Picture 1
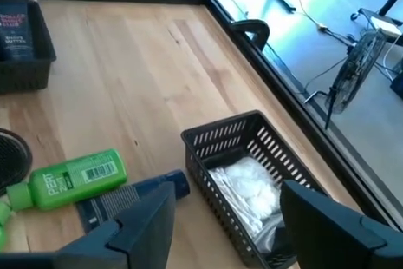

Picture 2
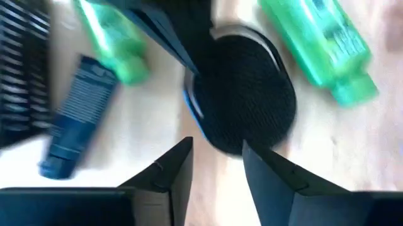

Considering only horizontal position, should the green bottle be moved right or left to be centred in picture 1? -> right
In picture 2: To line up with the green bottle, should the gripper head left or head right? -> right
